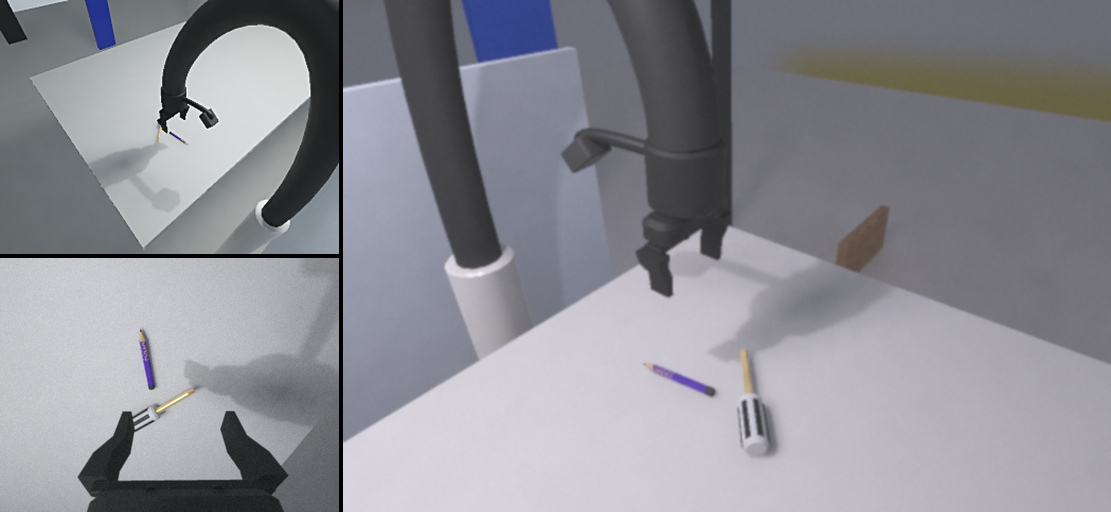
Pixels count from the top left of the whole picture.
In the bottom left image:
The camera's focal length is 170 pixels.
1. i need the depth for the pencil seen at (x=146, y=361)
No need to be exact.
226 millimetres
2. Say how far the screwdriver seen at (x=155, y=412) is from pixel (x=50, y=283). No need to be exact.
201 millimetres
3. What's the distance from my viewpoint to the screwdriver seen at (x=155, y=412)? No need to be exact.
269 millimetres
4. distance from camera to pixel (x=168, y=428)? No need to be exact.
319 millimetres
5. Can you tell how far pixel (x=245, y=284) is from the camera? No need to be exact.
183 millimetres
6. Depth reading at pixel (x=92, y=392)? No need to be exact.
267 millimetres
7. Distance of pixel (x=267, y=402) from the lens? No need to be exact.
282 millimetres
